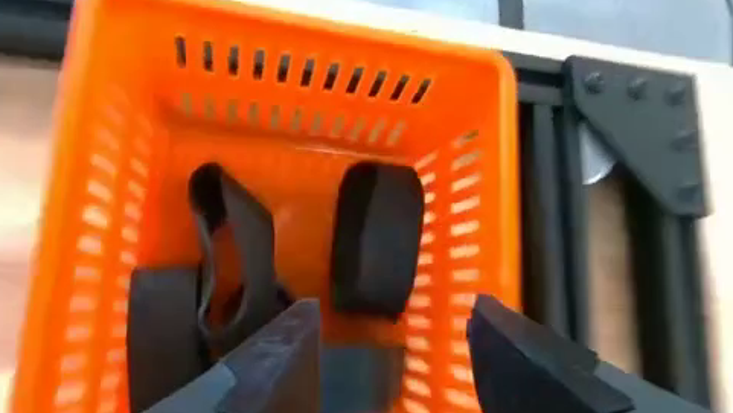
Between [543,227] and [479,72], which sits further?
[543,227]

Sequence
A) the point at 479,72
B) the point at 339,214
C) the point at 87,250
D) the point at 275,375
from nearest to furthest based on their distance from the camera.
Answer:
the point at 275,375 < the point at 87,250 < the point at 479,72 < the point at 339,214

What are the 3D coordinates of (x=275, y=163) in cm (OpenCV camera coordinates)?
(-3.2, -1.5, 17.4)

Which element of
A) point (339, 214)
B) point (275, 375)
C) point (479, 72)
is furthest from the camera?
point (339, 214)

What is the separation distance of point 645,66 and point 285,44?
0.492ft

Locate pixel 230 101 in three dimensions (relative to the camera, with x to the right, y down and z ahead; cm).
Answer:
(-4.3, -3.3, 15.6)

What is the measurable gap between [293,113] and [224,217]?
0.139 ft

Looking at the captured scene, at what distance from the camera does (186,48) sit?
13.4cm

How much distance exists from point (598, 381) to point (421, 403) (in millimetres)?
94

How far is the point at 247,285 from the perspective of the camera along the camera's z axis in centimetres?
12.9

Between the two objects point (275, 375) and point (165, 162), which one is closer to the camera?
point (275, 375)

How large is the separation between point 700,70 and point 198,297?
0.810ft

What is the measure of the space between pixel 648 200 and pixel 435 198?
0.096 meters

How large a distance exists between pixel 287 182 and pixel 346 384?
77 mm

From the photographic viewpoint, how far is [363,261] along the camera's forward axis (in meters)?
0.154

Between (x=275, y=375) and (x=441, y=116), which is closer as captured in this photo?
(x=275, y=375)

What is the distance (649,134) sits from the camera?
0.196 meters

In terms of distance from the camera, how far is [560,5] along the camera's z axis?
1365mm

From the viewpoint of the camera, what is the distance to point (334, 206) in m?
0.177

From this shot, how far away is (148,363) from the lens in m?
0.130

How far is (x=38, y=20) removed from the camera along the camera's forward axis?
15.3 cm

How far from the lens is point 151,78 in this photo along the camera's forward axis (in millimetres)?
142

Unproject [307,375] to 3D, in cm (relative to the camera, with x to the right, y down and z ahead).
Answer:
(-1.0, 2.9, 8.4)
